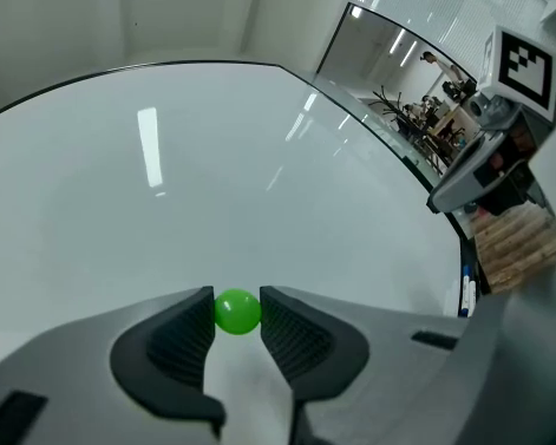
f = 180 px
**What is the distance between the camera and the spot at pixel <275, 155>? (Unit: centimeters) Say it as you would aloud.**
Twenty-six centimetres.

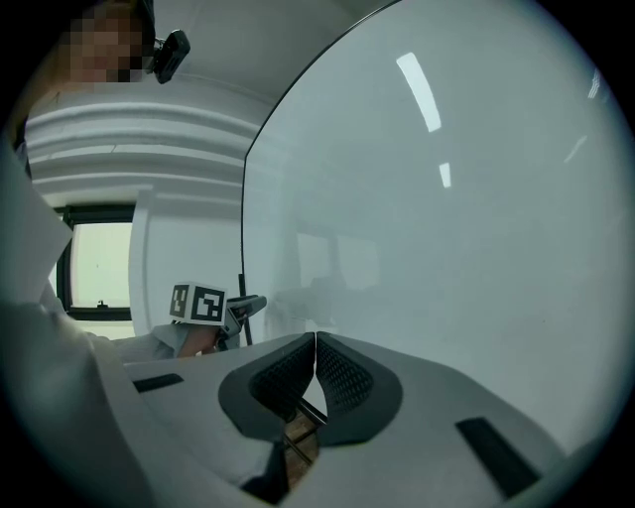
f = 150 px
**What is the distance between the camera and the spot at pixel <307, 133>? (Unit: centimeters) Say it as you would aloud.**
Twenty-five centimetres.

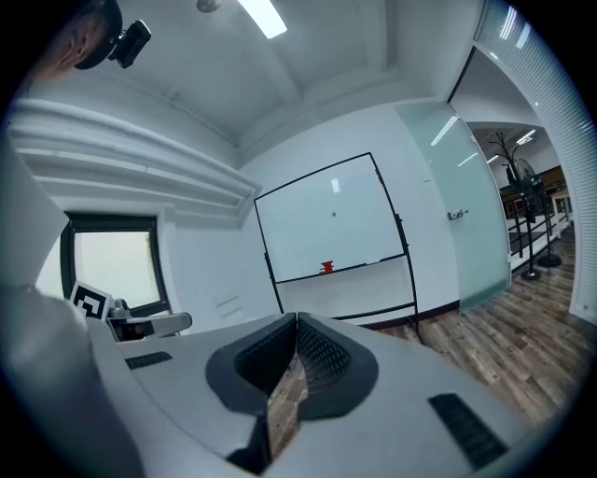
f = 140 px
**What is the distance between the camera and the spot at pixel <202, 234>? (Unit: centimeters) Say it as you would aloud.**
One hundred forty centimetres.

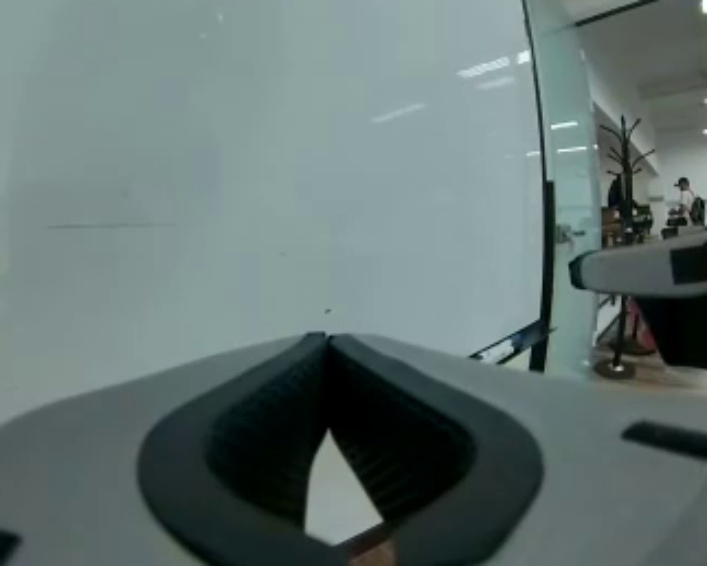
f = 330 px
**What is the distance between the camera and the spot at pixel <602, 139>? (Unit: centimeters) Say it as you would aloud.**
One hundred ninety-six centimetres.

